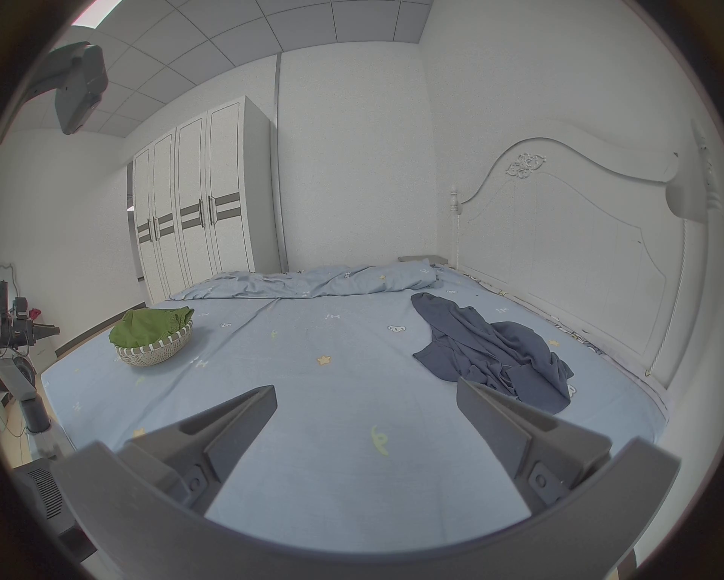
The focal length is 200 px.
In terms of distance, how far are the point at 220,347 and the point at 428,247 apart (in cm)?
184.9

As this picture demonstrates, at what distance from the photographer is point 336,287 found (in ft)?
2.951

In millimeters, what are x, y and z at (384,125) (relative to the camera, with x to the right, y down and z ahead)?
(218, -1559, 1512)

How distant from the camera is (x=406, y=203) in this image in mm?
1747

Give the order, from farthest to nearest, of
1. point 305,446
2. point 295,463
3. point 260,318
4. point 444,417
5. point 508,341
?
1. point 260,318
2. point 508,341
3. point 444,417
4. point 305,446
5. point 295,463

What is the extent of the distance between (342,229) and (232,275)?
1.065 meters

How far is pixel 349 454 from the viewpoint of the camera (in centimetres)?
22.2

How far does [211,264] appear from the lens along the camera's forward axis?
1.427 m

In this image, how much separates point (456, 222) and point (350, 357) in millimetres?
1201

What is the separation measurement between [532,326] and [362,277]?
0.722m

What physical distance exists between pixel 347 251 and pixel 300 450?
177.2 cm

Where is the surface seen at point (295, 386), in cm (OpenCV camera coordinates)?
(-13.2, 19.1, 35.9)

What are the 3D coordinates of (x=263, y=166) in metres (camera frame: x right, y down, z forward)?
(-0.890, -1.122, 1.480)

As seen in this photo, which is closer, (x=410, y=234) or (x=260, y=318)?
(x=260, y=318)

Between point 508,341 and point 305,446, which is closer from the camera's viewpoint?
point 305,446

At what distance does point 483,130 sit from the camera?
2.399 feet

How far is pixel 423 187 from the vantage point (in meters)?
1.694

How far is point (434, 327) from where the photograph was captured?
1.792 ft

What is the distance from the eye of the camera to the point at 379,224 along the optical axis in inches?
71.21

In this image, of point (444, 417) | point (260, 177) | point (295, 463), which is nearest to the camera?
point (295, 463)

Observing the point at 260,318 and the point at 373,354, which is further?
the point at 260,318

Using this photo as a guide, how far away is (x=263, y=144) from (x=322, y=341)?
189.9 centimetres

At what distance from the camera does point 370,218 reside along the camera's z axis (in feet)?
5.887
